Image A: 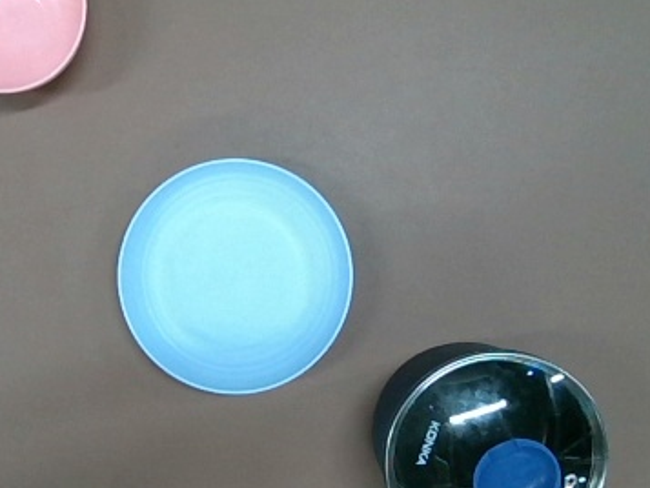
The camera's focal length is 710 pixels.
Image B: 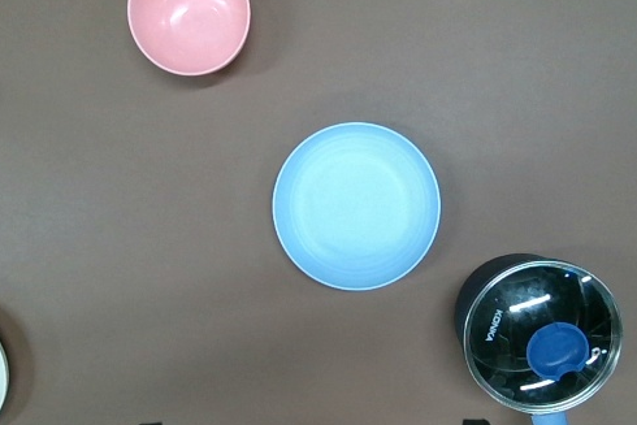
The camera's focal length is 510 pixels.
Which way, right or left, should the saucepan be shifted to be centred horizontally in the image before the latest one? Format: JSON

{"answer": "left"}

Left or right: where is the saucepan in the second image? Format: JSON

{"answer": "right"}

